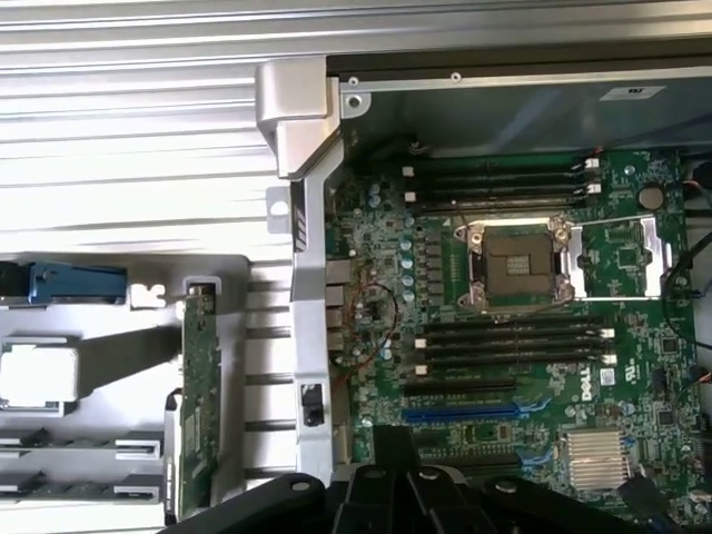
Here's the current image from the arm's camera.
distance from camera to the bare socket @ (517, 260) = 0.36 m.
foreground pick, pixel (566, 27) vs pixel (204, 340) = Pixel (204, 340).
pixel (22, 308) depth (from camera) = 0.36 m.
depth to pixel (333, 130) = 0.21 m.
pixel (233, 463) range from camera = 0.37 m.
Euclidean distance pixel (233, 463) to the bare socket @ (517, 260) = 0.29 m.
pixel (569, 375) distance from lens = 0.36 m.
